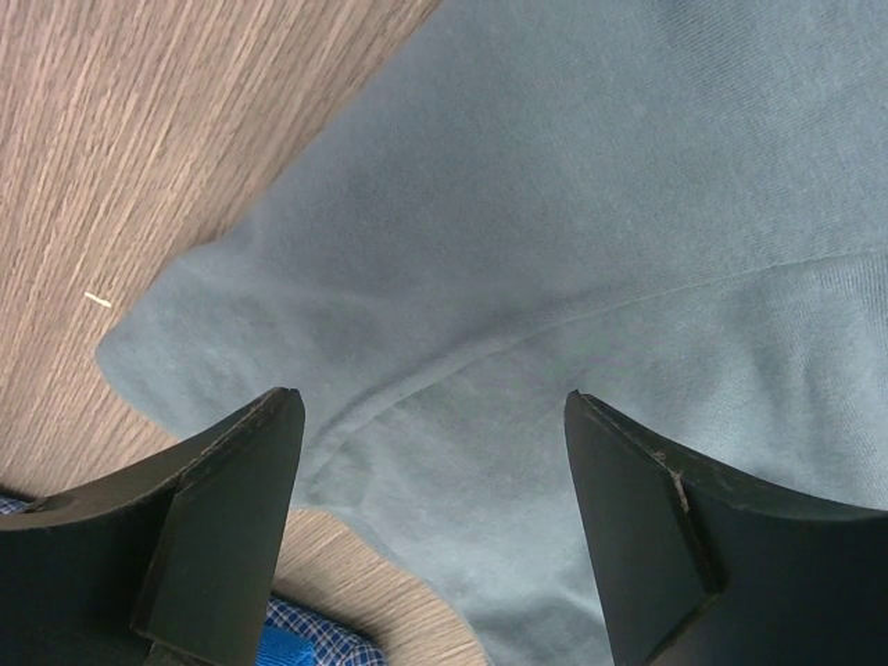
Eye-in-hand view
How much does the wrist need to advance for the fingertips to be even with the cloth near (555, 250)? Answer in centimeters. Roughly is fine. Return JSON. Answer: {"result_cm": 2}
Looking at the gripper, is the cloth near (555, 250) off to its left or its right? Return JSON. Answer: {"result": "right"}
